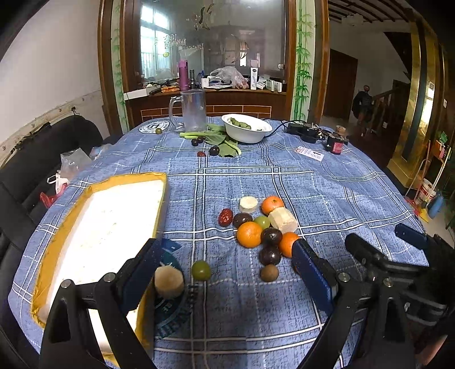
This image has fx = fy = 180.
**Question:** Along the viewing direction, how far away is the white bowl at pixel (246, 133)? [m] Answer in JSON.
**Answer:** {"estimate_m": 0.445}

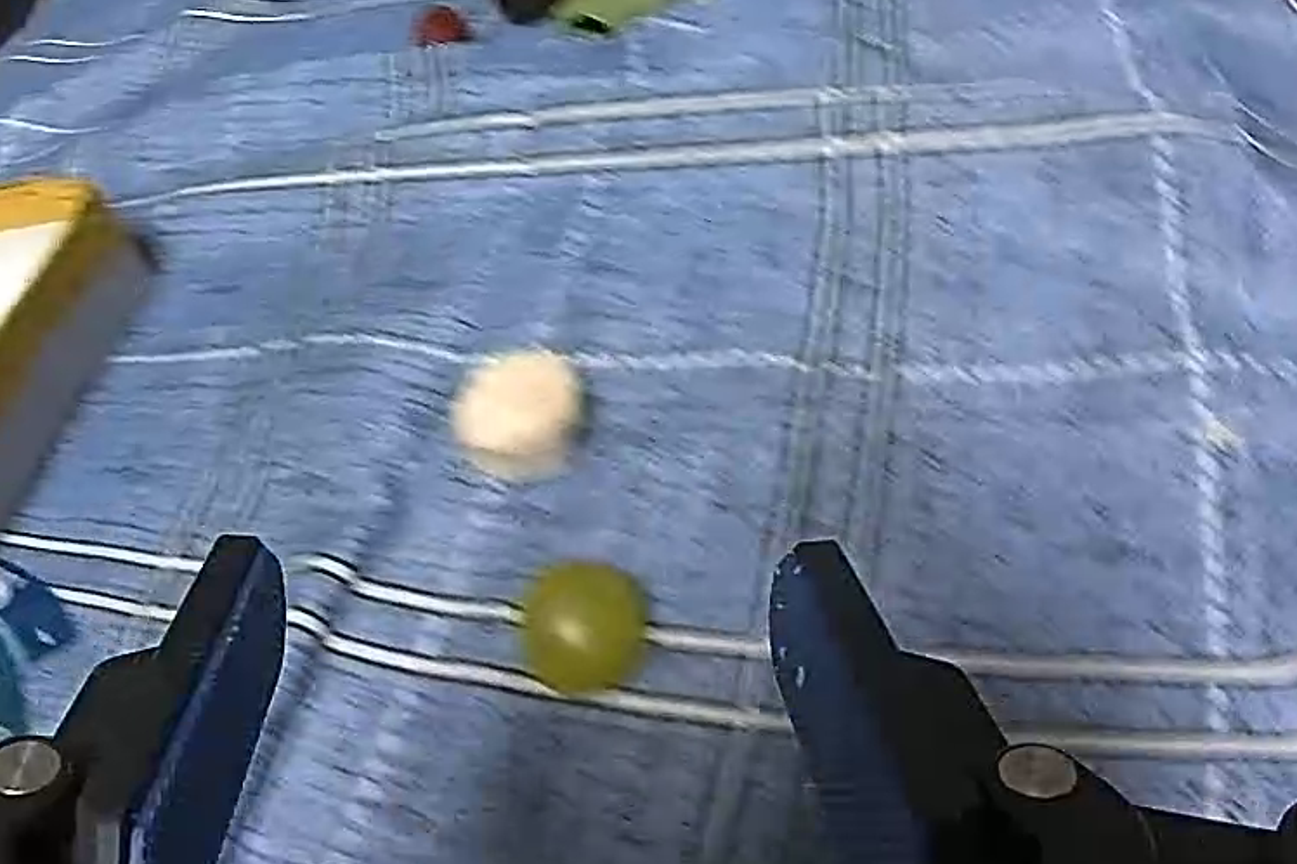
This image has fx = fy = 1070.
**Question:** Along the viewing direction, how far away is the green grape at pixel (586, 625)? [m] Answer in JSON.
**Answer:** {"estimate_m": 0.186}

